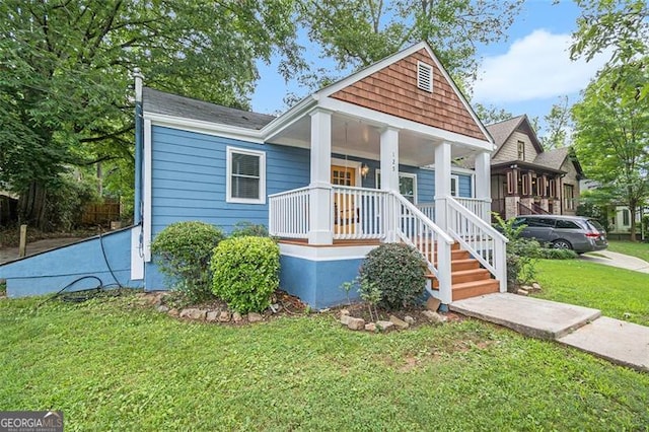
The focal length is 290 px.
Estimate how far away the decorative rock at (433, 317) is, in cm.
421.7
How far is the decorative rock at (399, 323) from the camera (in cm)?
403.5
